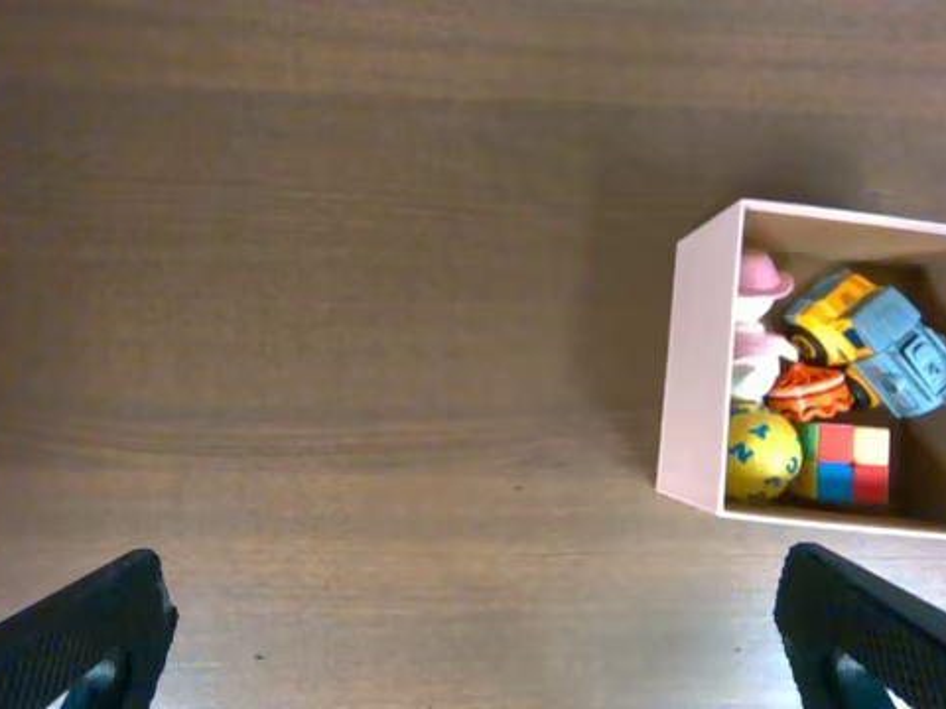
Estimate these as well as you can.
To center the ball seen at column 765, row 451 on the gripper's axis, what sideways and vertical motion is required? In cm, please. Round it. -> Right by 18 centimeters and down by 16 centimeters
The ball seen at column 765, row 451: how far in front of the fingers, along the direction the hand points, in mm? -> 267 millimeters
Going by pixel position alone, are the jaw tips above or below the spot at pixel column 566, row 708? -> Above
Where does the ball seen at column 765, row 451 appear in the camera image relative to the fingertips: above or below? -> Above
